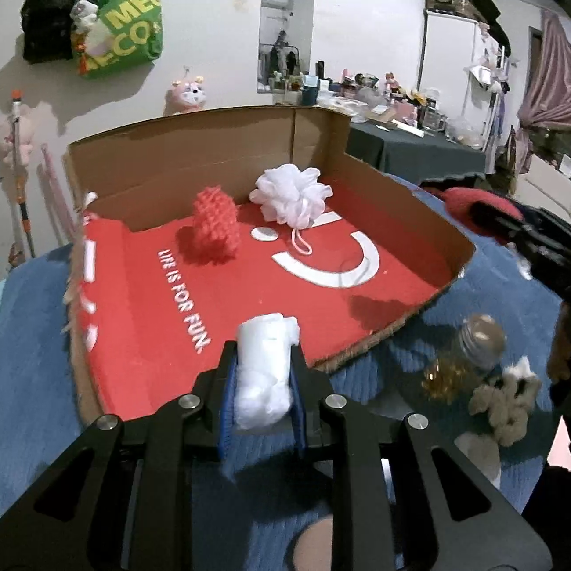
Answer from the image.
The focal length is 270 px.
Prompt: If the knitted pouf at (215, 222) and the white rolled soft wad at (265, 374) were towed in a line straight toward the camera, would the knitted pouf at (215, 222) be in front?
A. yes
B. no
Response: B

Prompt: First claim: the knitted pouf at (215, 222) is nearer the camera than the white rolled soft wad at (265, 374). Second claim: the white rolled soft wad at (265, 374) is nearer the camera than the knitted pouf at (215, 222). Which is false, the second claim or the first claim?
A. the first claim
B. the second claim
Response: A

